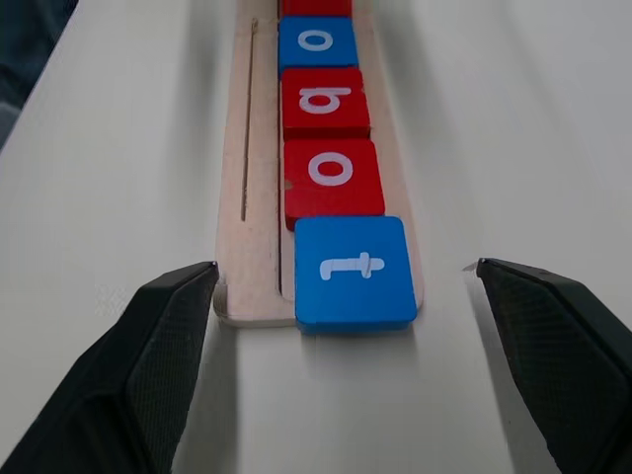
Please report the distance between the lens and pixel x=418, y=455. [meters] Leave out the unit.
0.094
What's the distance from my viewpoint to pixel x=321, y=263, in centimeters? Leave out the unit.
9.5
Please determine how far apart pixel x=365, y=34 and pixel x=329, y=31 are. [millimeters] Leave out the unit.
32
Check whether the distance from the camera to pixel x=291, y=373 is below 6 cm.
No.
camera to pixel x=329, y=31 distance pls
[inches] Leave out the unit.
5.5
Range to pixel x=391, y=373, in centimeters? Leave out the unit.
10.3
